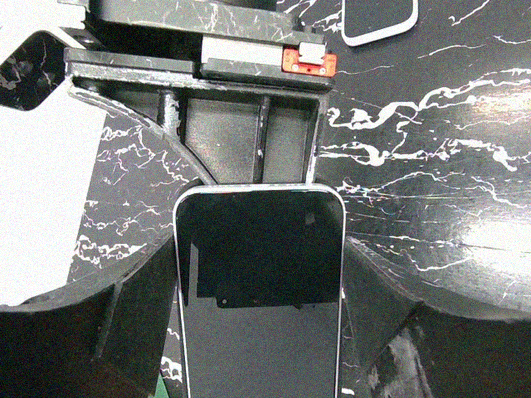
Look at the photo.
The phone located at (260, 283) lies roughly 1.9 cm from the fingertips.
